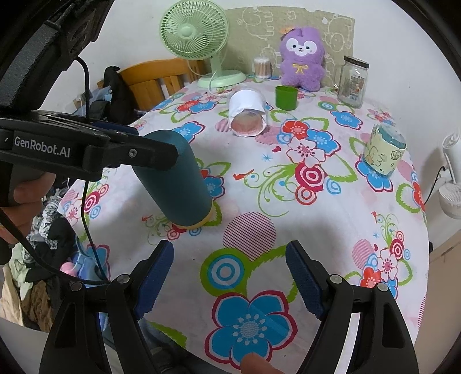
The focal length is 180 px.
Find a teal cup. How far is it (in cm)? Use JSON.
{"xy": [176, 184], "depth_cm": 14.7}
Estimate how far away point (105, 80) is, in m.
0.711
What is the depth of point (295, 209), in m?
0.204
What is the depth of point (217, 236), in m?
0.199
